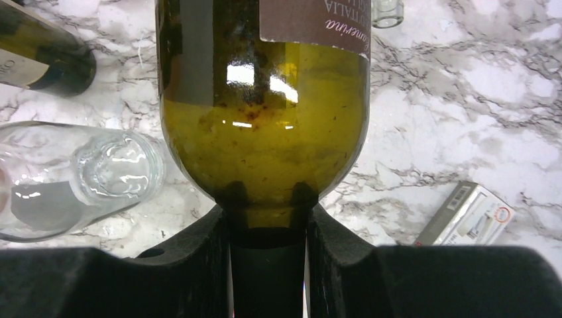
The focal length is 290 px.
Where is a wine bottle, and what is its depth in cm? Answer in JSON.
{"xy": [48, 61], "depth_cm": 27.0}
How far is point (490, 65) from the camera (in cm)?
34.0
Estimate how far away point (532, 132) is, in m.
0.343
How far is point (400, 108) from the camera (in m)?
0.342
